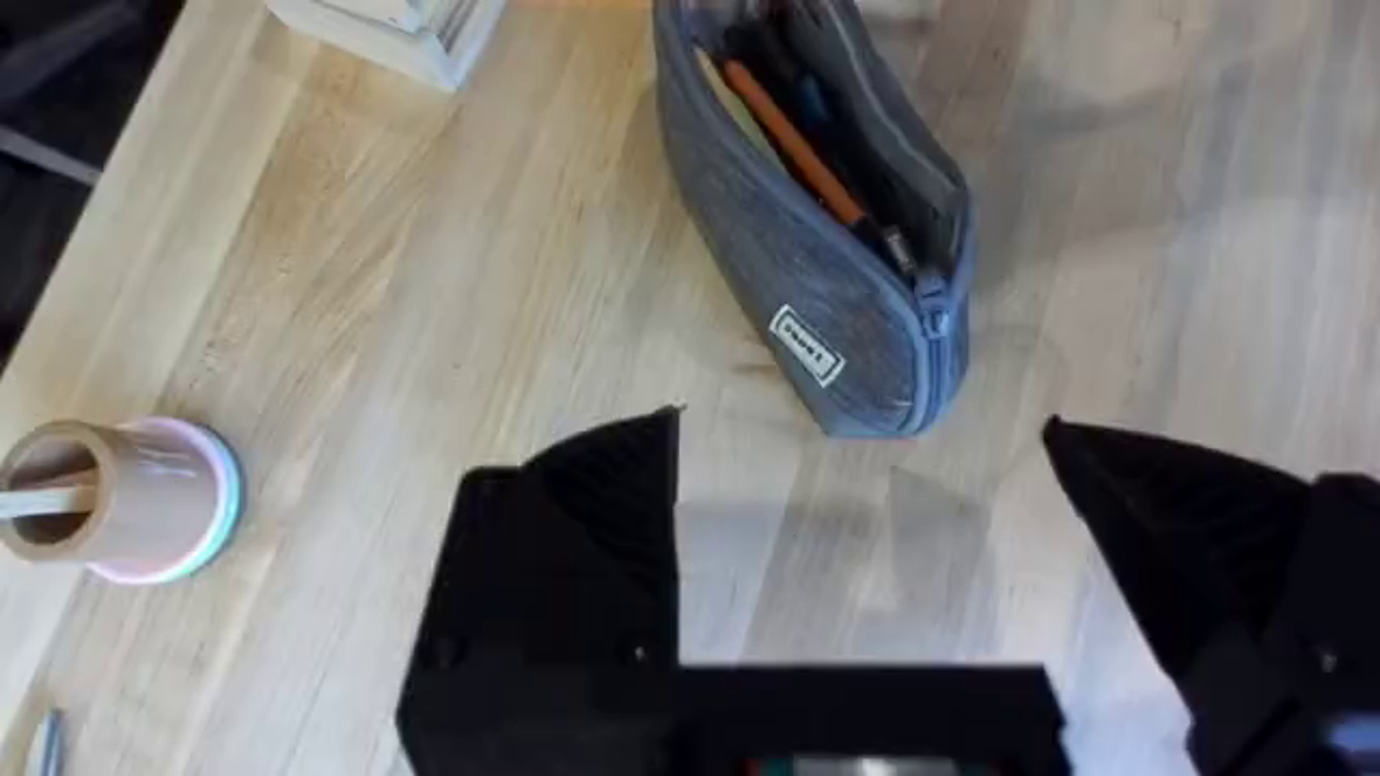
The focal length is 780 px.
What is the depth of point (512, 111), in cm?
42.2
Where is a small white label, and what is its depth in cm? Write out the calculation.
Position in the image: (822, 358)
Edges: (776, 315), (837, 376)
Apparent size = √((837 − 776)² + (376 − 315)²) = 86 px
True size ≈ 3.9 cm
Distance from the camera = focal length × true size ÷ apparent size = 780 × 3.9 ÷ 86 = 35.4 cm
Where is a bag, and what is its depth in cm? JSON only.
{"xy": [859, 324], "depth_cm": 31.7}
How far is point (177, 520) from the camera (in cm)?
35.1
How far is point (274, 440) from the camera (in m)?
0.393
